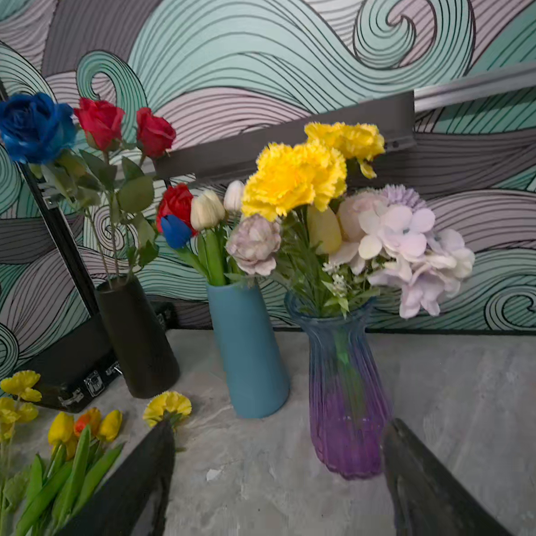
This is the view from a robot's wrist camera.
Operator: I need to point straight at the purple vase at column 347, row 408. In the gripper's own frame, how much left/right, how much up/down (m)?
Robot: right by 0.081 m, down by 0.197 m
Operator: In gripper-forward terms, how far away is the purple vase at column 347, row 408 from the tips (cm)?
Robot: around 17.3 cm
